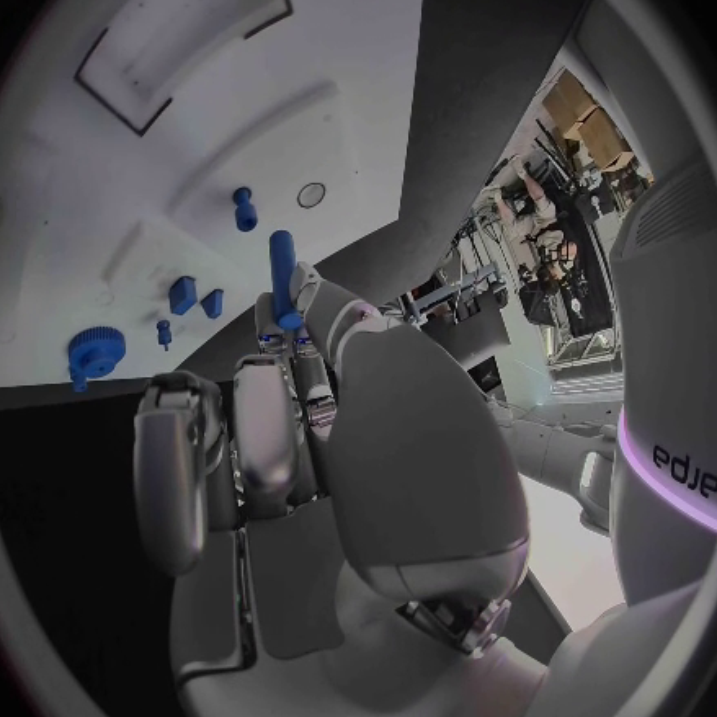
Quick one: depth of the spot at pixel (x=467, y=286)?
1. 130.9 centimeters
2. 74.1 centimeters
1. 130.9 centimeters
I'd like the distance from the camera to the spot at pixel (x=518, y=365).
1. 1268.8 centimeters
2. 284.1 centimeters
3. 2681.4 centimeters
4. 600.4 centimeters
2. 284.1 centimeters
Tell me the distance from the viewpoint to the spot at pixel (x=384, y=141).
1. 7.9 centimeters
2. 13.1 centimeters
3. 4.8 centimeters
2. 13.1 centimeters
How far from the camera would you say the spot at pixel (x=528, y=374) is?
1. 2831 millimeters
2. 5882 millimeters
1. 2831 millimeters
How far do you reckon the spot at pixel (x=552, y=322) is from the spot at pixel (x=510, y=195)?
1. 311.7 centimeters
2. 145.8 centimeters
2. 145.8 centimeters
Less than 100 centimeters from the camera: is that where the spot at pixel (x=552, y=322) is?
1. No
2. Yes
1. No
